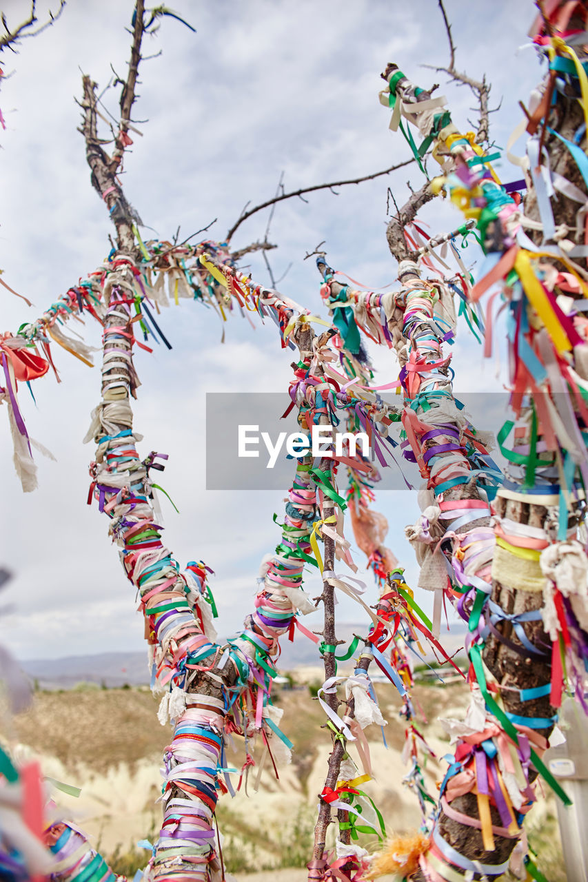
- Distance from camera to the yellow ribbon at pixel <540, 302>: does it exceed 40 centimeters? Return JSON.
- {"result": true}
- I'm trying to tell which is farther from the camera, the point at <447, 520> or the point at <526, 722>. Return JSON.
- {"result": "point at <447, 520>"}
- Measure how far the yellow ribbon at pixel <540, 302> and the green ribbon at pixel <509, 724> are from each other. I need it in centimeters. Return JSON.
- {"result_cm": 55.5}
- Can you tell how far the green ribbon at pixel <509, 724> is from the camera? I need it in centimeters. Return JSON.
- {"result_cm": 83.6}
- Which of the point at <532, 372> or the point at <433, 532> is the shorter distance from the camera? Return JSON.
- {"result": "point at <532, 372>"}
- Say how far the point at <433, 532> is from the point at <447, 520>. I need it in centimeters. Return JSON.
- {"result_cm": 3.5}
